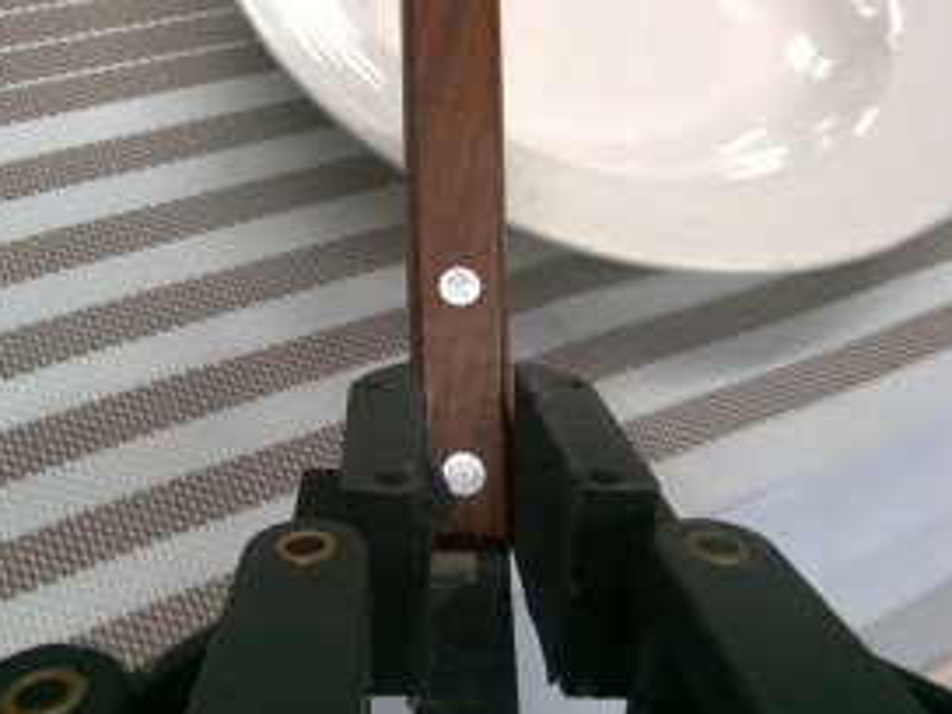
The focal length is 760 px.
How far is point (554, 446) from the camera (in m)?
0.082
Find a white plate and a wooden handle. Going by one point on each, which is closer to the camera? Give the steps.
White plate: at (750, 134), depth: about 20.3 cm
Wooden handle: at (446, 351), depth: about 9.7 cm
Comparison: 9.7 < 20.3
Answer: wooden handle
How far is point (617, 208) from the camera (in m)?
0.161
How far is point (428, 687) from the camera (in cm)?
8.6
